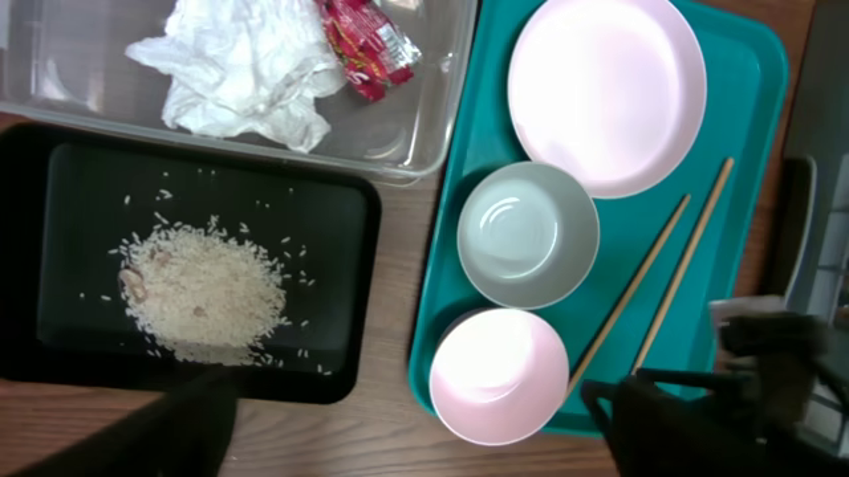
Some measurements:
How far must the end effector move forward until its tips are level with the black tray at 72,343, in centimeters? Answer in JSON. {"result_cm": 20.6}
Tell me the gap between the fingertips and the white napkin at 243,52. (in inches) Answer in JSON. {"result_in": 12.5}
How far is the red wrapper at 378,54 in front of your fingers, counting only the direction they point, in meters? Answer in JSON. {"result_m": 0.295}
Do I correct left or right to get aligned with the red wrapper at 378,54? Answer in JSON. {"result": "left"}
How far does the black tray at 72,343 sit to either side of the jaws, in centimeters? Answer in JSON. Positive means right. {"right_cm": -29.2}
